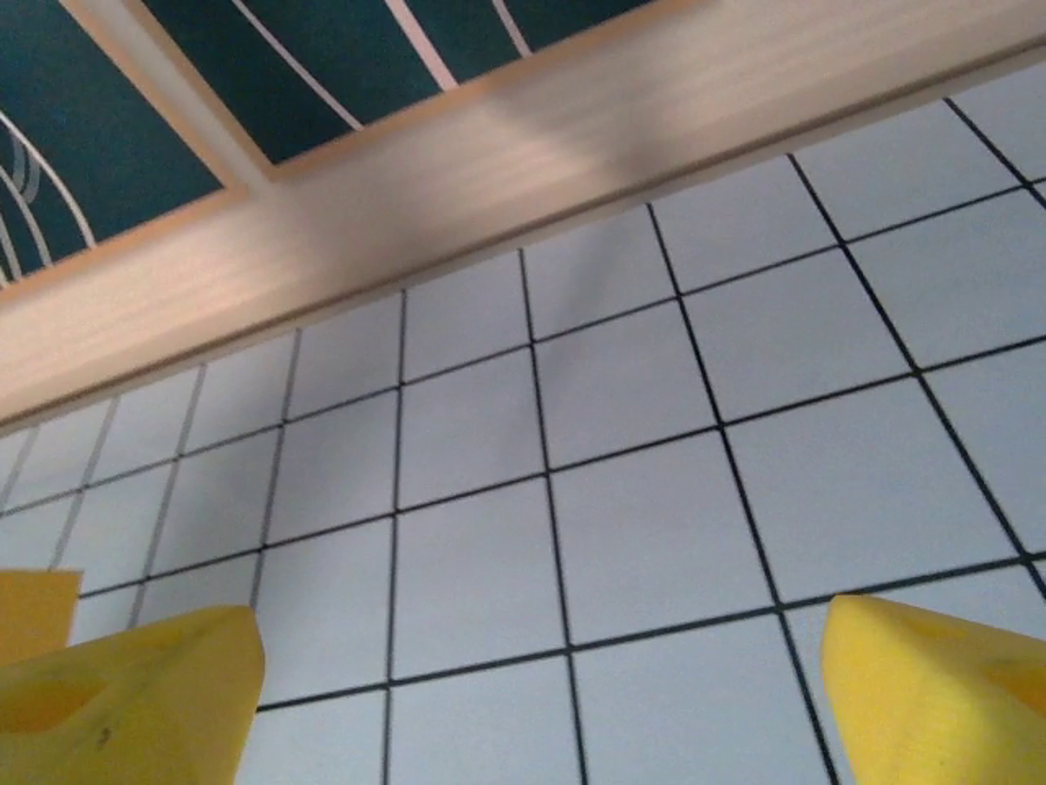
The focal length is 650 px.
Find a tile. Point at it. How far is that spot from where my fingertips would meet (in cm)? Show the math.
Where the fingertips would meet: pixel (536, 637), depth: about 9.3 cm
Tile: pixel (623, 385), depth: about 38.8 cm
Forward = object depth - fingertip depth = 38.8 - 9.3 = 29.5 cm
Right of the fingertips: about 5.9 cm
Down from the fingertips: about -4.3 cm
Straight-line distance = sqrt(forward^2 + right^2 + down^2) = sqrt(29.5^2 + 5.9^2 + (-4.3)^2) = 30.4 cm
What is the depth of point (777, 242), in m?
0.406
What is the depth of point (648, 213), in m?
0.463
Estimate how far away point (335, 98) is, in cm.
43.4
